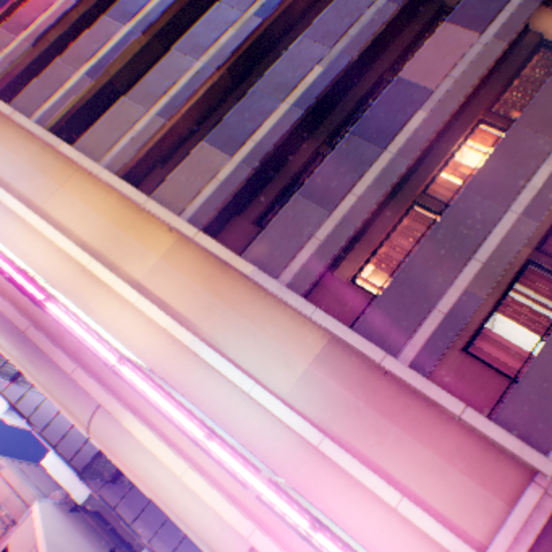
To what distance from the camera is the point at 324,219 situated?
11669 millimetres

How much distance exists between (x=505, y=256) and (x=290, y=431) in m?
5.50

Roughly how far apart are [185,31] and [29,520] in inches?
635

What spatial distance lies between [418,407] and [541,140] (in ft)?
21.2

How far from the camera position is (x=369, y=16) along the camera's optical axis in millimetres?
14330

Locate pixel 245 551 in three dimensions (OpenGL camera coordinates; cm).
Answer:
(-54, -498, -892)

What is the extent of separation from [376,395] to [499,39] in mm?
9241

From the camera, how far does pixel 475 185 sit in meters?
11.0

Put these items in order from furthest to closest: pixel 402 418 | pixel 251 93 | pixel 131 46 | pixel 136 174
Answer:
pixel 131 46, pixel 136 174, pixel 251 93, pixel 402 418

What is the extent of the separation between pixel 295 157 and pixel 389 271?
4.29 m

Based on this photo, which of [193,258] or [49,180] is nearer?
[193,258]

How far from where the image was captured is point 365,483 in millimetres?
8588

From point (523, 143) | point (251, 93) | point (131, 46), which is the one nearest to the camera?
point (523, 143)

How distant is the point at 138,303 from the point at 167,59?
7.65m

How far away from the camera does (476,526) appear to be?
8.01 meters

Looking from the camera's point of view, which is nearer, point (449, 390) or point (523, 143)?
point (449, 390)

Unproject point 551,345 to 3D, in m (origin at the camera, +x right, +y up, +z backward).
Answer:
(5.07, -1.29, -8.94)

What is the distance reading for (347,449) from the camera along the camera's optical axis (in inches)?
365

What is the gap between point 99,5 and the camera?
63.0 feet

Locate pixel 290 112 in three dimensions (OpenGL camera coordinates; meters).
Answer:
(0.44, 3.96, -13.47)

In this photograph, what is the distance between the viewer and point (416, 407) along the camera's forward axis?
9.27 metres

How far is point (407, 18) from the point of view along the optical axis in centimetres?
1568

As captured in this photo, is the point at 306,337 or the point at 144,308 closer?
the point at 306,337
